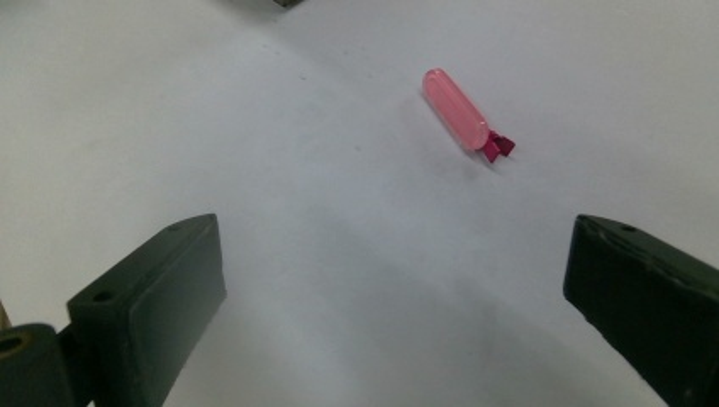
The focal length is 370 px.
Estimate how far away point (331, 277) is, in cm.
14.1
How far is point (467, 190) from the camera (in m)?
0.152
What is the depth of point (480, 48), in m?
0.188
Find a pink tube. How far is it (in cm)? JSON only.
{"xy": [458, 111], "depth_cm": 15.8}
